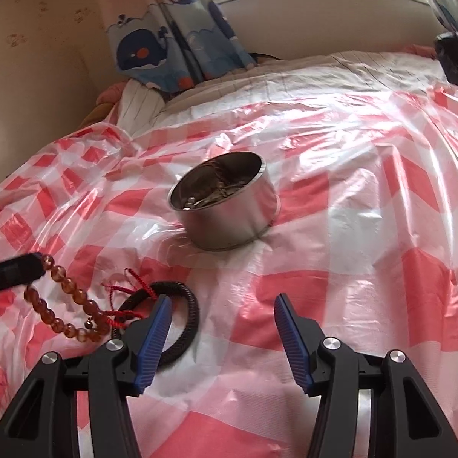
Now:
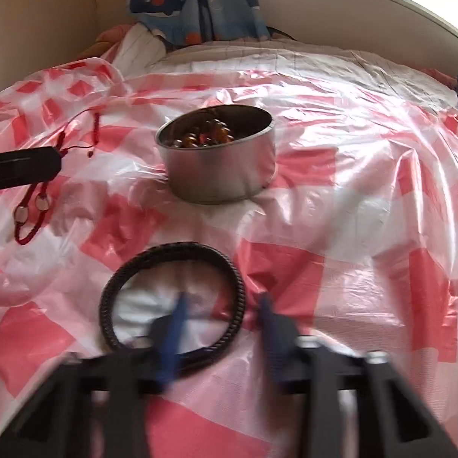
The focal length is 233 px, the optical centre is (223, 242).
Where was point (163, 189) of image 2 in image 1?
[185, 244]
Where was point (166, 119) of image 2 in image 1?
[176, 176]
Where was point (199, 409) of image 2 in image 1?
[230, 419]
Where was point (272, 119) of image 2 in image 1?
[263, 161]
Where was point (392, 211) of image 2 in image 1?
[385, 216]
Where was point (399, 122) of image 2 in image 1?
[390, 119]
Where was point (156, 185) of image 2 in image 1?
[178, 241]
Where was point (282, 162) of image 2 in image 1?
[283, 196]
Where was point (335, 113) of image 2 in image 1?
[326, 131]
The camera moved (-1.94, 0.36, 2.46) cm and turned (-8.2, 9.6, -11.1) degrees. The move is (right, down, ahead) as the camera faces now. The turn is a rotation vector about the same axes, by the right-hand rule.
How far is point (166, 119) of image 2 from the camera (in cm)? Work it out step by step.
Match in image 1: (176, 176)
Lens distortion: too large to triangulate
Depth ≈ 23.8 cm
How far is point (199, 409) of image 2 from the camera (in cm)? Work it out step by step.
Match in image 1: (230, 419)
Lens distortion: too large to triangulate
Depth ≈ 8.0 cm
